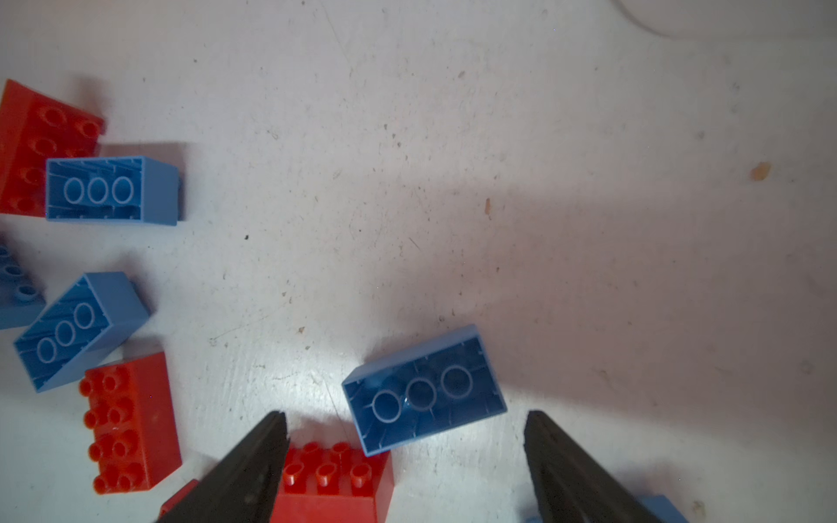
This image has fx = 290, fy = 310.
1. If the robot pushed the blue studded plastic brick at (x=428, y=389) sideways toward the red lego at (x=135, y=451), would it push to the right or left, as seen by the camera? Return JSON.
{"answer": "left"}
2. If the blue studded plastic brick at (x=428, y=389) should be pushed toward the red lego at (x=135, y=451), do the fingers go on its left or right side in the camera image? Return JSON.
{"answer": "right"}
